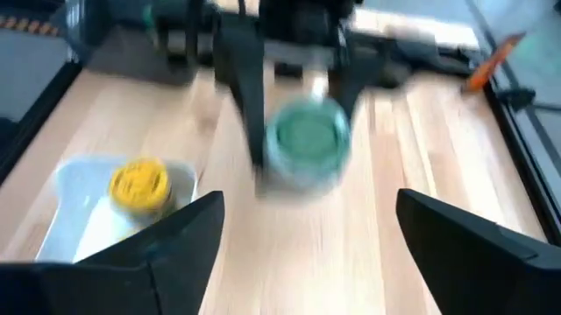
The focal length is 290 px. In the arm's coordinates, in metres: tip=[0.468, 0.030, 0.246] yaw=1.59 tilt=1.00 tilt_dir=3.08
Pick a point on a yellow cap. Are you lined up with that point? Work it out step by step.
Yellow cap: at (141, 185)
Where the gripper would land, going straight down: (262, 308)
Gap right in the picture ≈ -0.115 m
Gap up in the picture ≈ 0.074 m
Picture right, in the arm's axes = (cos(yaw), sin(yaw)) = (cos(1.59), sin(1.59)) = (-0.019, 1.000)
Picture up, in the arm's axes = (-sin(yaw), cos(yaw)) = (-1.000, -0.019)
Move = gap right × picture right + gap up × picture up = -0.115 × (-0.019, 1.000) + 0.074 × (-1.000, -0.019) = (-0.072, -0.116) m
New position = tip + move = (0.468, 0.030) + (-0.072, -0.116) = (0.396, -0.086) m
Distance to move = √((-0.072)² + (-0.116)²) = 0.137 m
Lined up (within 0.02 m)? 0.137 ≥ 0.02, so no
